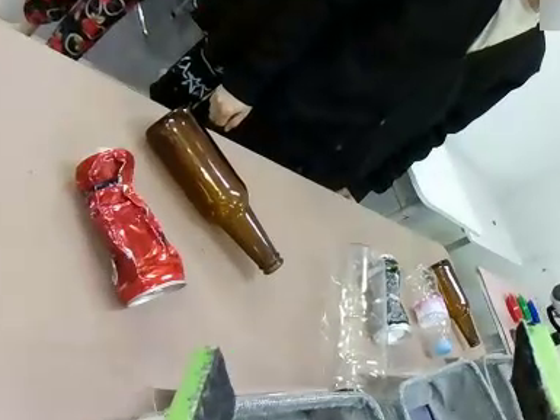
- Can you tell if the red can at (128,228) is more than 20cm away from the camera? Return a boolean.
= true
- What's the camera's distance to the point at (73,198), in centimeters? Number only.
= 41.3
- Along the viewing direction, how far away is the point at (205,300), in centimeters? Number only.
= 48.9
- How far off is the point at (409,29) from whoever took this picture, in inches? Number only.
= 32.4
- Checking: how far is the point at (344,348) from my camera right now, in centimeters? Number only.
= 63.8
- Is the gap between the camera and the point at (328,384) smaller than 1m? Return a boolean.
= true
